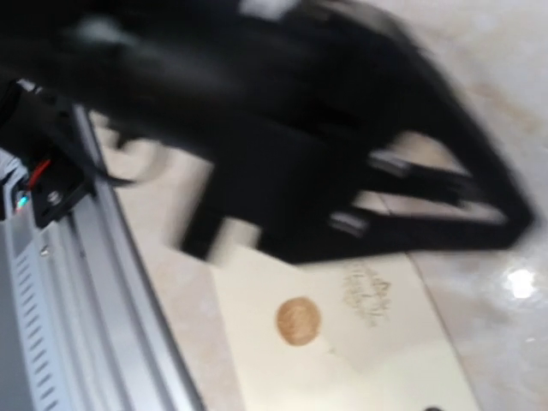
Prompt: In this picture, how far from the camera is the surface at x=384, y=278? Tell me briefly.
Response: In camera coordinates, the surface at x=384, y=278 has a depth of 0.22 meters.

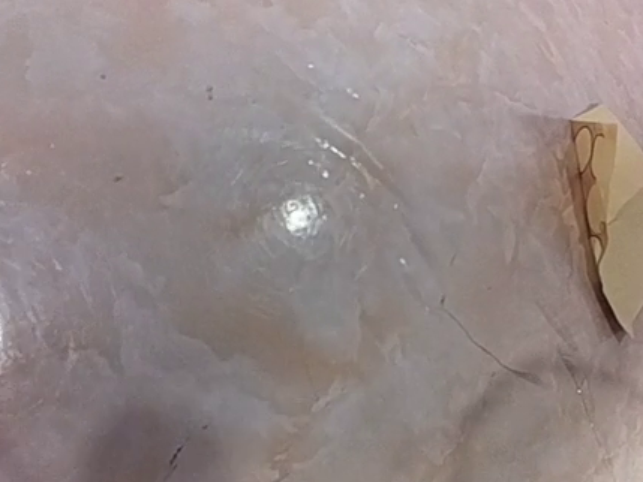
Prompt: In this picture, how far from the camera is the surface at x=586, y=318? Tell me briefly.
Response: In camera coordinates, the surface at x=586, y=318 has a depth of 0.24 meters.

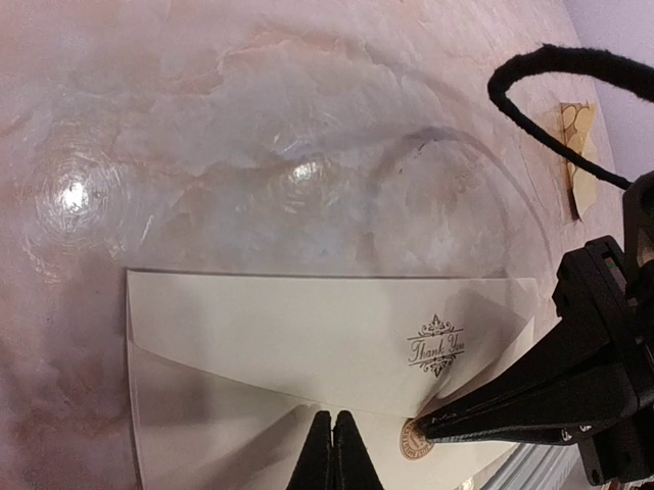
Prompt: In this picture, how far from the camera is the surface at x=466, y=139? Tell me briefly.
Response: In camera coordinates, the surface at x=466, y=139 has a depth of 0.17 meters.

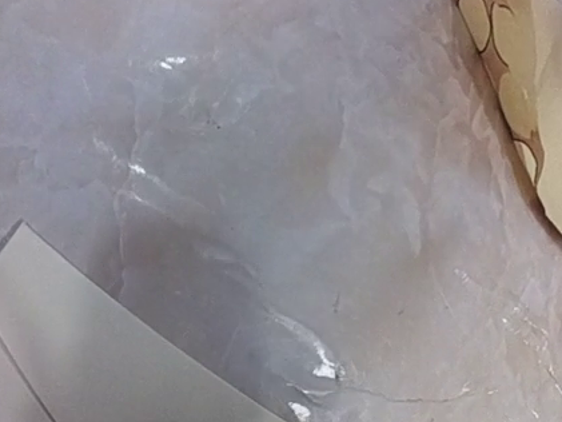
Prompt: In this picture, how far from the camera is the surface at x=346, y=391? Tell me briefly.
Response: In camera coordinates, the surface at x=346, y=391 has a depth of 0.12 meters.

